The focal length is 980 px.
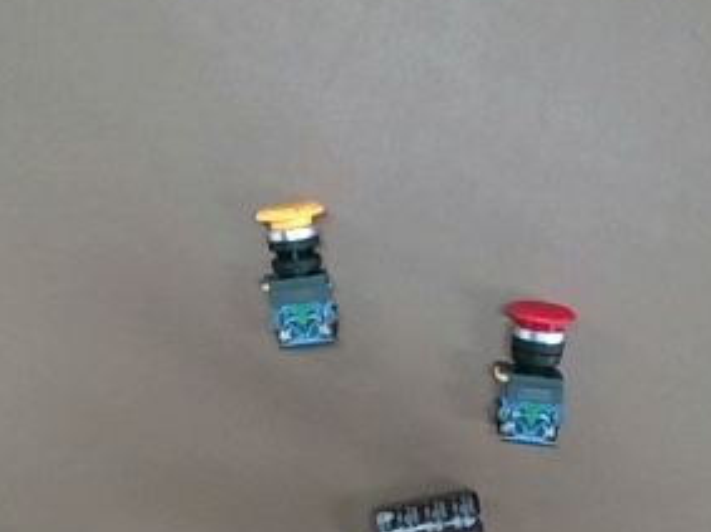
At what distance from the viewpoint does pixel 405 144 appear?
0.564 m

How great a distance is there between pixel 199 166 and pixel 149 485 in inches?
7.70

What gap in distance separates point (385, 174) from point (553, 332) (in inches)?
5.19

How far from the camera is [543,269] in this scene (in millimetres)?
567

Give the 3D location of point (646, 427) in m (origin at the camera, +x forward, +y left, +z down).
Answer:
(0.573, -0.172, 0.096)

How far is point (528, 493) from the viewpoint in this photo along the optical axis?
1.899 feet

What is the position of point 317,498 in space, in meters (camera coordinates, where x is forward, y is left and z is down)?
(0.584, 0.023, 0.140)

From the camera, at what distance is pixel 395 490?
1.908 ft

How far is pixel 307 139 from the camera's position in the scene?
0.566 metres

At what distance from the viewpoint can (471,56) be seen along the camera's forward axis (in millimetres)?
559

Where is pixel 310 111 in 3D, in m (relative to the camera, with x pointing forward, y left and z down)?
(0.565, 0.026, -0.089)

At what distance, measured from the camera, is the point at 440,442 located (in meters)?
0.578

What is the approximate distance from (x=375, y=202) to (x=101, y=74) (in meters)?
0.176

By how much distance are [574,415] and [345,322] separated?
0.478 feet

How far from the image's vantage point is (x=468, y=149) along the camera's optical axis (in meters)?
0.563

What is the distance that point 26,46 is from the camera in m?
0.568

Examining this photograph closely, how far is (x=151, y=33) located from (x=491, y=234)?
228 mm

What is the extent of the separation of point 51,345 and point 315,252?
171 mm
